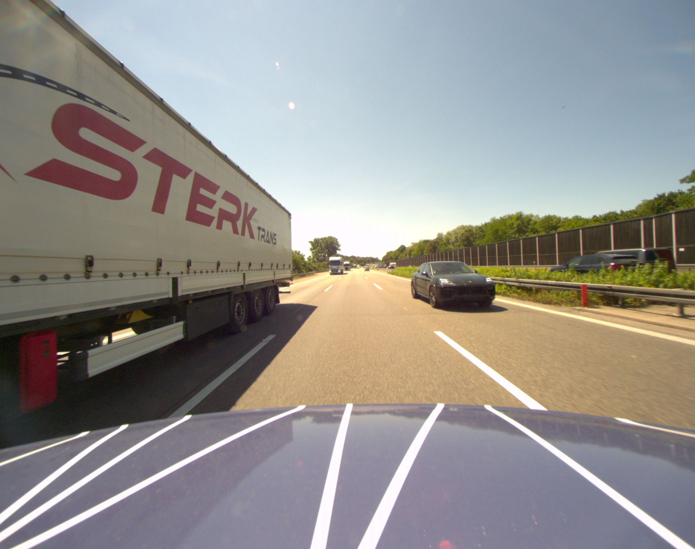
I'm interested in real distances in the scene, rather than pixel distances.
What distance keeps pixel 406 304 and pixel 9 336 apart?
11.1 m

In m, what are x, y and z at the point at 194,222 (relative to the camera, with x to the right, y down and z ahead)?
(-2.66, -0.89, 4.66)

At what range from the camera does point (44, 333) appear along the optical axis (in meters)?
2.42

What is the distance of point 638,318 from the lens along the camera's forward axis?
23.5 feet

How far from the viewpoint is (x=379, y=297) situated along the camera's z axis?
1506 cm

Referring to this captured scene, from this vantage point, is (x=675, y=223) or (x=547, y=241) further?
(x=547, y=241)

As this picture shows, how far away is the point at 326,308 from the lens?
35.6 feet

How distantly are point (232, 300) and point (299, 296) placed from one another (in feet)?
32.9

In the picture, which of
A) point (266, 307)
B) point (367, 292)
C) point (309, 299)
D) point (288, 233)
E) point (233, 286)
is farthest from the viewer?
point (367, 292)

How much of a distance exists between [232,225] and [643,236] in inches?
1479

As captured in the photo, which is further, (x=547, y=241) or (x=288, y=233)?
(x=547, y=241)

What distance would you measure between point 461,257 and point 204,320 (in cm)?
7409

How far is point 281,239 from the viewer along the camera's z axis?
1048 cm

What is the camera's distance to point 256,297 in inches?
308

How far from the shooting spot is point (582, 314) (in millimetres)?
8014

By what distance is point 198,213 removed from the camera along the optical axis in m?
4.82

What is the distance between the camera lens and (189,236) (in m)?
4.54

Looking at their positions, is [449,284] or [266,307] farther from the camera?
[449,284]

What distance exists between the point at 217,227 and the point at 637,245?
38310mm

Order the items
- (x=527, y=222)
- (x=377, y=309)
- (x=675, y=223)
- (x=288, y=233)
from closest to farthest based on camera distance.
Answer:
(x=377, y=309) < (x=288, y=233) < (x=675, y=223) < (x=527, y=222)

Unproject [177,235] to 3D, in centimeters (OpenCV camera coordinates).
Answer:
(-268, -61, 424)

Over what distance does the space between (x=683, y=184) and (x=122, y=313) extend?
46.5 metres

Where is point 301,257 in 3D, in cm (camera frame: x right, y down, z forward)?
(-1225, -460, 7112)
